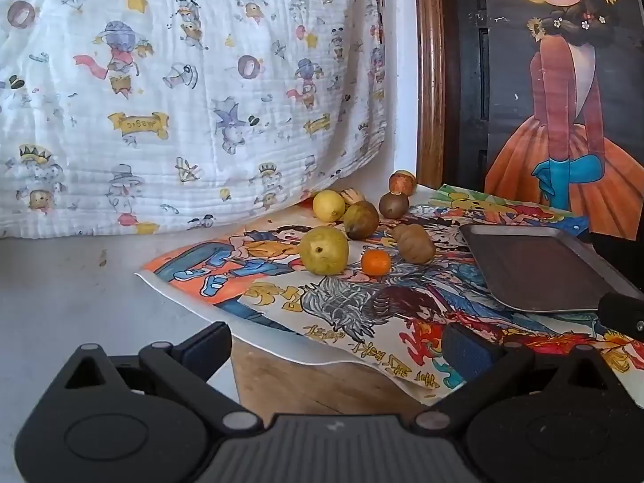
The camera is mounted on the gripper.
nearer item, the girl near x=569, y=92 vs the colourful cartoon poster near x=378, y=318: colourful cartoon poster
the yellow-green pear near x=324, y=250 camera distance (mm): 327
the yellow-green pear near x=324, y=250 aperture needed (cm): 5.3
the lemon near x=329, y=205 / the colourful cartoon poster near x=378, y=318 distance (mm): 323
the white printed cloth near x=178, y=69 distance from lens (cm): 30.6
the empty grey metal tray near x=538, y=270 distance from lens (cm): 36.8
